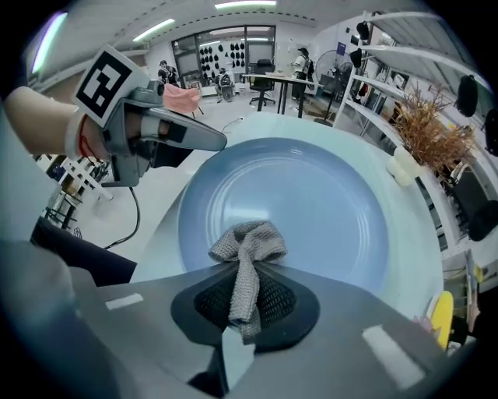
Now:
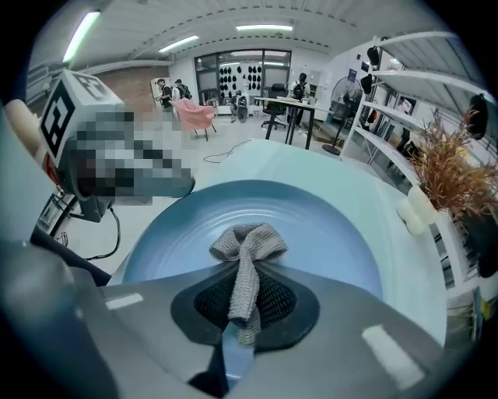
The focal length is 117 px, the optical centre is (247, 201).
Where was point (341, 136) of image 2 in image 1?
[332, 110]
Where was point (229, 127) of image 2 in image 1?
[216, 107]
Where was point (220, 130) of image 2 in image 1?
[207, 112]
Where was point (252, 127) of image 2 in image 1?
[240, 105]
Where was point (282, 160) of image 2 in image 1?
[282, 128]
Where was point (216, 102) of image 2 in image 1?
[199, 84]
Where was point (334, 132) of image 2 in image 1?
[325, 106]
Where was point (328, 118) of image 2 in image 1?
[318, 92]
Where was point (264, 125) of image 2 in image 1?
[252, 102]
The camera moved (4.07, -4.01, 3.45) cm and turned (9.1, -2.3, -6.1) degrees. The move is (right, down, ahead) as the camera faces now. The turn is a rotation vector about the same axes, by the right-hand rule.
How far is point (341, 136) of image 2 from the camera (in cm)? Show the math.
Match in image 1: (332, 110)
Lens distortion: too large to triangulate
Depth by eye ≈ 204.6 cm
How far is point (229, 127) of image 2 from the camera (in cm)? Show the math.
Match in image 1: (216, 107)
Lens distortion: too large to triangulate
Depth by eye ≈ 271.7 cm
